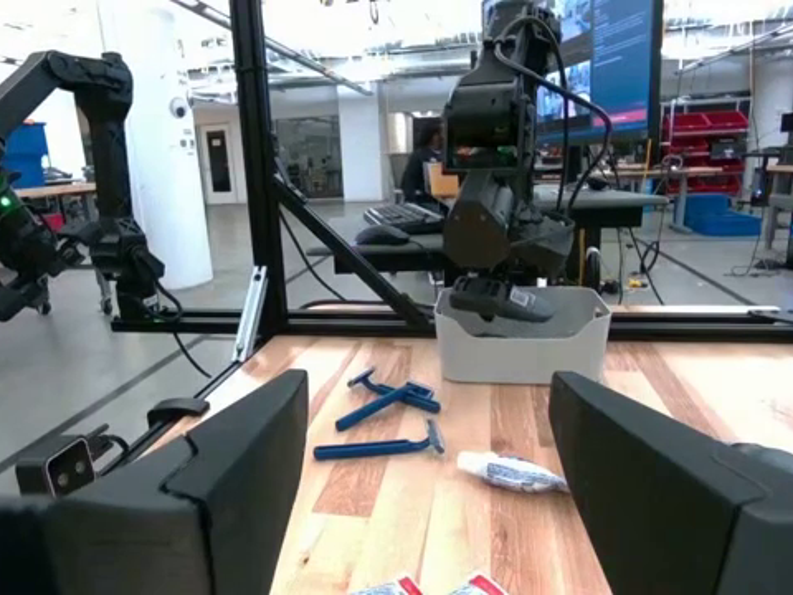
right of the claw: the small white toothpaste tube seen at (x=508, y=471)? (Y/N)
Y
Along the gripper's pointing direction, how far is the fingertip plane from the small white toothpaste tube seen at (x=508, y=471)?
The small white toothpaste tube seen at (x=508, y=471) is 0.246 metres ahead.
How far ahead of the fingertips is the blue razor seen at (x=390, y=447), measured along the gripper's pointing direction?
0.306 metres ahead.
Which vertical adjustment, up or down in the camera picture, aims the jaws straight at the blue razor seen at (x=390, y=447)?
Looks like down.
How far is the blue razor seen at (x=390, y=447) displaced sideways from the gripper fingers?
It comes to 0.002 metres to the left.
